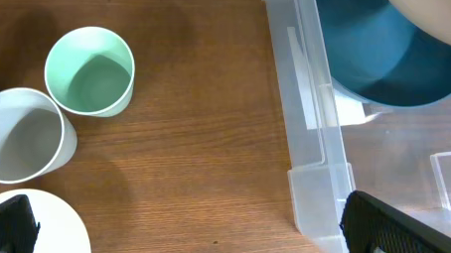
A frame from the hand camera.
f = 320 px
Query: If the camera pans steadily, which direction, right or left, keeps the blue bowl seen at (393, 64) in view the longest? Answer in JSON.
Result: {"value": "right"}
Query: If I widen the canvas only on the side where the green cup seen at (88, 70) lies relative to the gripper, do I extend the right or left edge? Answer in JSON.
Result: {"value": "left"}
